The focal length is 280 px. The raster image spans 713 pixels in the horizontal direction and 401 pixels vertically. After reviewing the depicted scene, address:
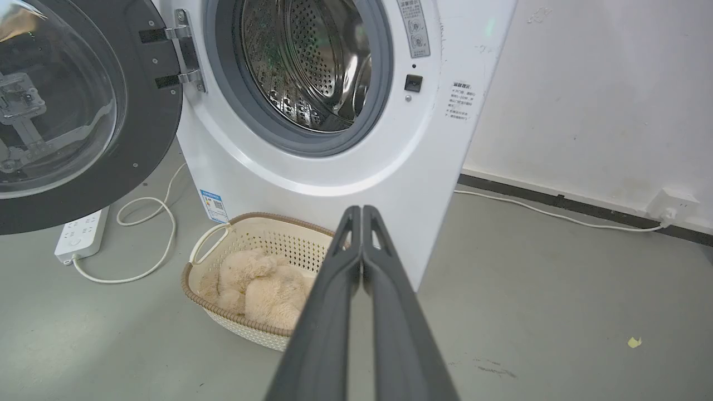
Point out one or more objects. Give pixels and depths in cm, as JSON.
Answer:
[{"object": "white power strip", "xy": [81, 234], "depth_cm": 72.5}]

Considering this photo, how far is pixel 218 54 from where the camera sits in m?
0.478

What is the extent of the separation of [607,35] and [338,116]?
2.373 feet

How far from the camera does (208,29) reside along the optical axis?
0.454 meters

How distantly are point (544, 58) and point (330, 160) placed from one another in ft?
2.179

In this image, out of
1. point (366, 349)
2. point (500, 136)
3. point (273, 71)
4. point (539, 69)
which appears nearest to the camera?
point (366, 349)

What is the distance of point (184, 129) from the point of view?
0.597m

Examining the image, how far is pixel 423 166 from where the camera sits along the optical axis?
43.0 centimetres

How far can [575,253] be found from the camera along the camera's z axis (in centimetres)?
78.1

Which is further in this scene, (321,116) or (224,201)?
(321,116)

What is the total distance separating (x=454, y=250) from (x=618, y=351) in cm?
41.4

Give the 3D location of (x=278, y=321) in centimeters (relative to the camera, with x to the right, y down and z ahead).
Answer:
(-13.7, 22.7, 49.9)

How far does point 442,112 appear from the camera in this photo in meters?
0.372

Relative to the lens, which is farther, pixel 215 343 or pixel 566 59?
pixel 566 59

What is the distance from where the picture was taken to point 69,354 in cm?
51.8

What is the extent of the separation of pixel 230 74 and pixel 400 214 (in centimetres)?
41.4

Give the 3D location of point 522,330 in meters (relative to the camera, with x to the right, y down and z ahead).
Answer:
(0.383, 0.301, 0.605)

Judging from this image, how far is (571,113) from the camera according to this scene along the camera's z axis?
76.0 centimetres
